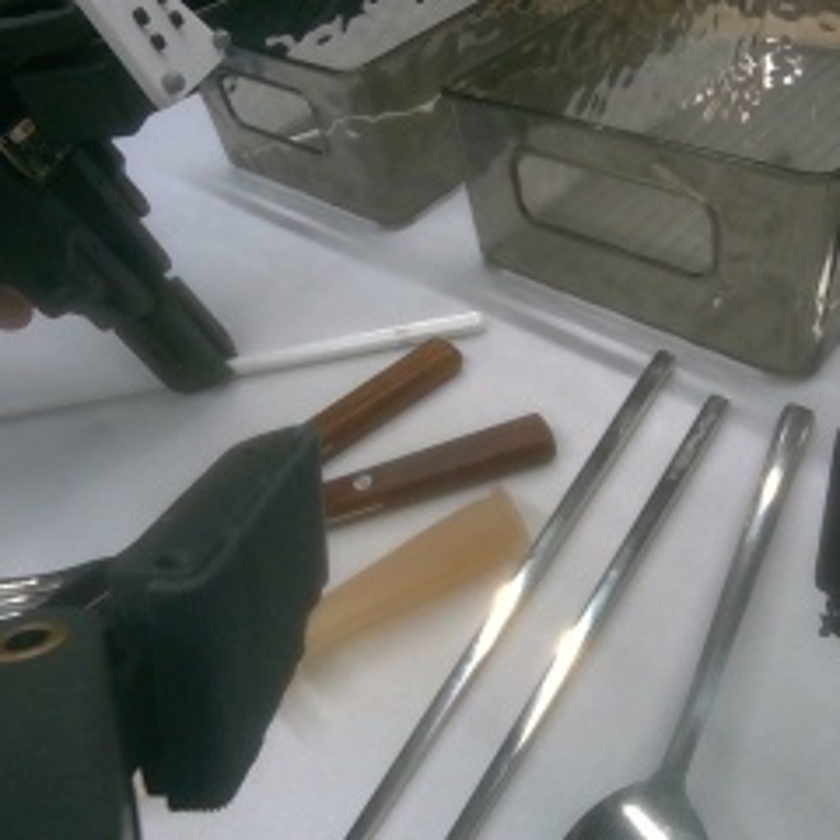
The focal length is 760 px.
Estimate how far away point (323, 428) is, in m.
0.264
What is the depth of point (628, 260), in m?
0.267
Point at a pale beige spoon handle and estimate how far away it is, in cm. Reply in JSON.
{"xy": [474, 540], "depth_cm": 21.9}
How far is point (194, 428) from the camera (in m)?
0.287
